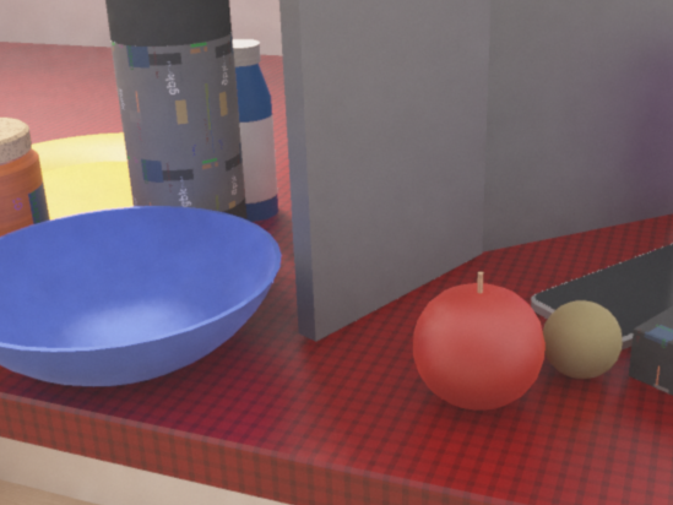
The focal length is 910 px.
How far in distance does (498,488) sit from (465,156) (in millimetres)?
238

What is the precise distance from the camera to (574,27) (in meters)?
0.583

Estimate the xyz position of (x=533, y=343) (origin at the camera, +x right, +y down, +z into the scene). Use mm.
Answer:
(92, 43, 426)

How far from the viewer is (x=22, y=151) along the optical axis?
0.559m

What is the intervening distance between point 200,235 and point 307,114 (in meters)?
0.147

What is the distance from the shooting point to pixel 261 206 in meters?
0.684

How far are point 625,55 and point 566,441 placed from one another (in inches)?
11.66

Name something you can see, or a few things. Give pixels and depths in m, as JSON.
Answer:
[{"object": "phone", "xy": [641, 284], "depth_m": 0.550}, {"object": "ball", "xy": [582, 340], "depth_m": 0.450}, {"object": "bowl", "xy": [110, 292], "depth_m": 0.566}]

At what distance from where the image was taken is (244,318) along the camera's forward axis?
0.470 metres

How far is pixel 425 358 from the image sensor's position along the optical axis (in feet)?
1.418

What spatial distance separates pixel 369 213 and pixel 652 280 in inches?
7.18

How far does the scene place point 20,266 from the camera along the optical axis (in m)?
0.548

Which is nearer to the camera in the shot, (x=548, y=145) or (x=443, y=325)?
(x=443, y=325)

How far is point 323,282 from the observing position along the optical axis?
503mm

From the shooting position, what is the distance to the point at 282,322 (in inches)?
21.22

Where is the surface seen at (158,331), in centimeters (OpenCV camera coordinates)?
(-10.2, 4.6, 52.6)

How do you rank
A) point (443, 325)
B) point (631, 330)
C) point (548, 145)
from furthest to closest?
1. point (548, 145)
2. point (631, 330)
3. point (443, 325)
